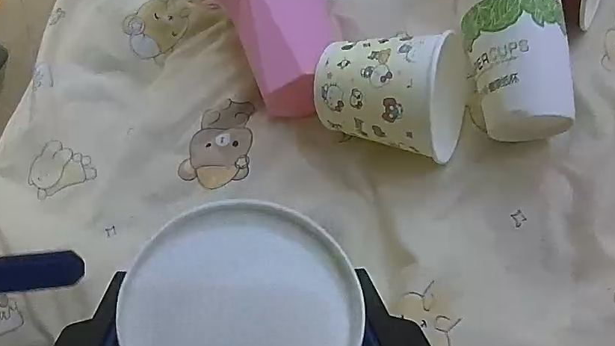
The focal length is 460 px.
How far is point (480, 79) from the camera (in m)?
0.218
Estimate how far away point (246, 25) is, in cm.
28.2
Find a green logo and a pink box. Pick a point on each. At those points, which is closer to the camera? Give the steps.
Green logo: at (501, 10), depth ≈ 20.0 cm
Pink box: at (273, 0), depth ≈ 27.1 cm
Depths: 20.0 < 27.1
Closer to the camera: green logo
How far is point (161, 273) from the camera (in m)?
0.094
